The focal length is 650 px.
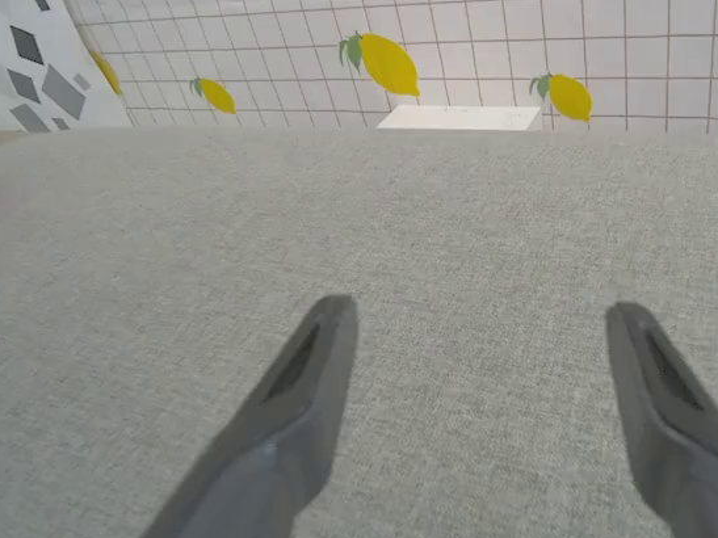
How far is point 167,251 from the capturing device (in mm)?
290

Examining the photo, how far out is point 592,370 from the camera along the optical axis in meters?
0.173

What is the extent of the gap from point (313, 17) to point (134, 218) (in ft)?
2.303

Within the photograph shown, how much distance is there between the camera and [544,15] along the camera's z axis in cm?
76.9

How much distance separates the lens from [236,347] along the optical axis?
0.735 ft

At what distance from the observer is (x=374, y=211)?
0.278 meters

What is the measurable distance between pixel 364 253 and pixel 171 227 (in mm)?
106

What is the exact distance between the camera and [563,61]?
2.593 ft

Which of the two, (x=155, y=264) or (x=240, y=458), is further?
(x=155, y=264)

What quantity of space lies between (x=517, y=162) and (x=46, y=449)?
212mm

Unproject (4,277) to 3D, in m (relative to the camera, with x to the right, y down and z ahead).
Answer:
(-0.155, 0.004, 0.310)

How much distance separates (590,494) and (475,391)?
0.044 meters

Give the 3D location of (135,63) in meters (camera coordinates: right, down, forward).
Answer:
(-0.383, -0.358, 1.182)

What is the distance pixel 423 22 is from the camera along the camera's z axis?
0.859 m

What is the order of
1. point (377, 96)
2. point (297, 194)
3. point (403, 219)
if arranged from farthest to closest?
point (377, 96), point (297, 194), point (403, 219)

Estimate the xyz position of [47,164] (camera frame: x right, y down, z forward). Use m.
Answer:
(-0.194, -0.066, 0.437)

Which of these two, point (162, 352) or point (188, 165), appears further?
point (188, 165)

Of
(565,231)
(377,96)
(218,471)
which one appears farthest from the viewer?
(377,96)

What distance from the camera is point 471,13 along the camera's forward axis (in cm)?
81.4

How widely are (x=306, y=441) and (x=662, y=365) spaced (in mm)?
50

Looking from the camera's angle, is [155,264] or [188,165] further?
[188,165]

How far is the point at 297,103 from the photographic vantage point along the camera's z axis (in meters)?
1.060

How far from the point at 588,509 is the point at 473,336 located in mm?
68
